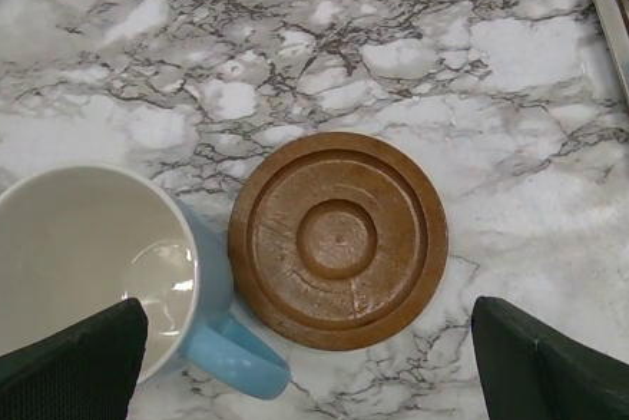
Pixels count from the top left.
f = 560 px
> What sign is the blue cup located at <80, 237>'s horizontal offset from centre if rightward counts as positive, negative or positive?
negative
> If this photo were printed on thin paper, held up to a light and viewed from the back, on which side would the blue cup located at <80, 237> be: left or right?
right
